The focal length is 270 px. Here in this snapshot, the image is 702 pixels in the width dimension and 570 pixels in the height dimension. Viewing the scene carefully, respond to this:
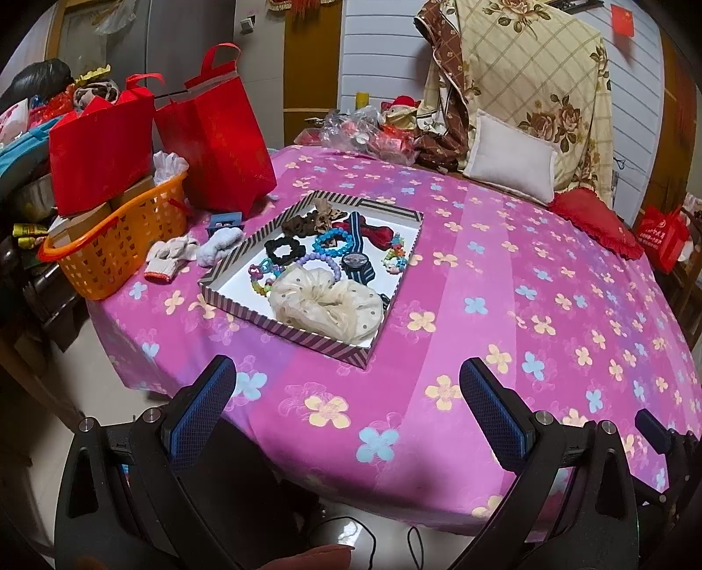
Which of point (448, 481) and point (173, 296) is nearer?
point (448, 481)

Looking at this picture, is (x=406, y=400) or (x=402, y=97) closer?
(x=406, y=400)

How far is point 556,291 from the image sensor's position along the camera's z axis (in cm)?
37.8

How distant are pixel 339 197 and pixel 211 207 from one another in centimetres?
27.2

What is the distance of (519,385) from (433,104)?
1.158 metres

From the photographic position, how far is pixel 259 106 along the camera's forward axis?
4.318 feet

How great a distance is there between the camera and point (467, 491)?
167 mm

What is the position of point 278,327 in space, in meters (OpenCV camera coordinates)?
(-0.071, 0.042, 0.274)

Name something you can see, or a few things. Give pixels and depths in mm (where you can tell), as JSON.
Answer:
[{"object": "flowered desk", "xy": [505, 281], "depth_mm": 390}, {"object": "pink floral table", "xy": [505, 307], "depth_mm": 343}, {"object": "cream scrunchie", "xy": [326, 306]}, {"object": "striped tray", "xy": [285, 327], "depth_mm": 266}]

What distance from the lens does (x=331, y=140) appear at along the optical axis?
34.95 inches

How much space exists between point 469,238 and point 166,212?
1.871ft

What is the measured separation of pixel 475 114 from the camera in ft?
3.013

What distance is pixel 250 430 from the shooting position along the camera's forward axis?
0.210 metres

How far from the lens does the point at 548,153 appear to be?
84.1 cm

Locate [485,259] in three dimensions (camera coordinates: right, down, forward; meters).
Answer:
(0.245, -0.049, 0.434)

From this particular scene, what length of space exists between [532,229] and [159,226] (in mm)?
829

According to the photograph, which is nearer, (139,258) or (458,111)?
(139,258)

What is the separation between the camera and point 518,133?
2.840ft
